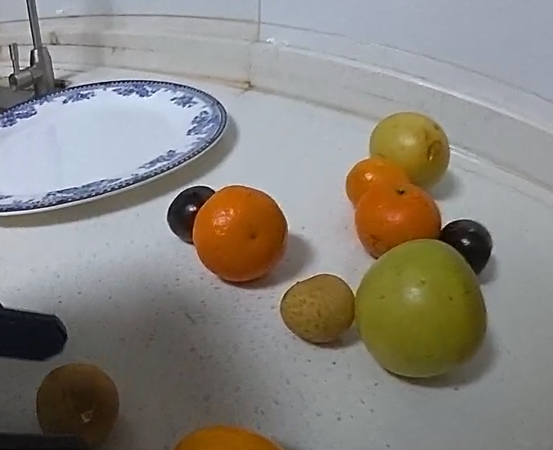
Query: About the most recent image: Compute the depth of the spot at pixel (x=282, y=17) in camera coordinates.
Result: Looks like 15.4 in.
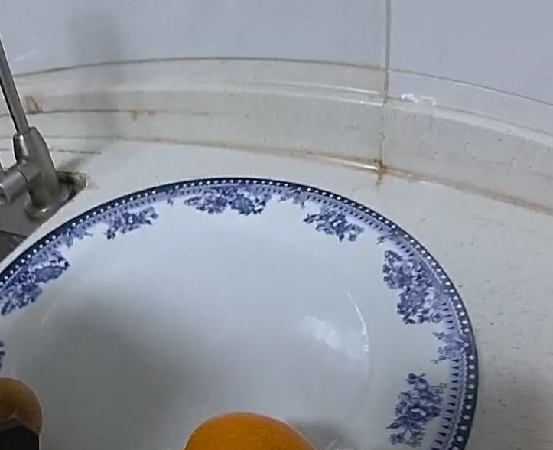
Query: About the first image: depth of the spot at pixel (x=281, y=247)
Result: That's 7.7 in.
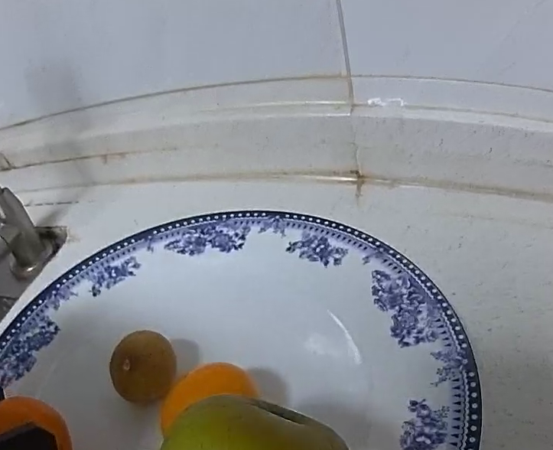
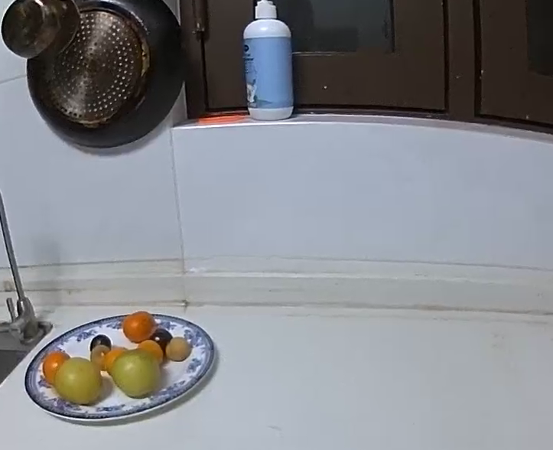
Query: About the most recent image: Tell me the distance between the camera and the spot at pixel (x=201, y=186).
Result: I'd say 24.3 in.
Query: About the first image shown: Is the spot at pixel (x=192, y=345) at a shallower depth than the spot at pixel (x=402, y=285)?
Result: no
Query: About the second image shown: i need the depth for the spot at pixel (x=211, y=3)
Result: Looks like 11.3 in.
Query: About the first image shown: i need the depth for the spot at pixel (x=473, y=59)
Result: Close to 12.6 in.
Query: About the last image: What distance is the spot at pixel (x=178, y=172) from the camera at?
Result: The depth is 24.2 in.
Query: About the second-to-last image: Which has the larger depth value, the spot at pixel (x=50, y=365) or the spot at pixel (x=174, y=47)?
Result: Farther: the spot at pixel (x=174, y=47)
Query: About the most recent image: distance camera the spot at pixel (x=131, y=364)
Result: Close to 16.8 in.
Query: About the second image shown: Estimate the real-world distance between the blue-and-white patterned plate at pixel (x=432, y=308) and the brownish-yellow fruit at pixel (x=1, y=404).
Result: 6.2 in
